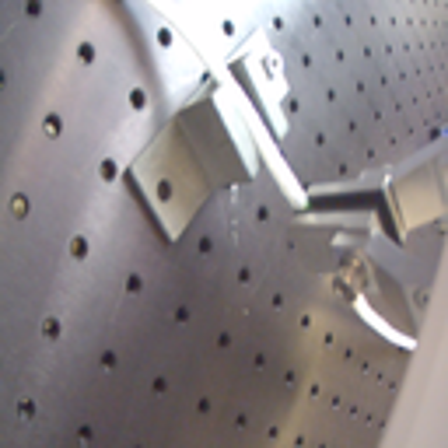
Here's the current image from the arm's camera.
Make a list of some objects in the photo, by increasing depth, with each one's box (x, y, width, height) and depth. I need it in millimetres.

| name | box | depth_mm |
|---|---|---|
| silver metal plate | [0, 0, 448, 448] | 139 |
| metal angle bracket | [130, 32, 157, 210] | 149 |

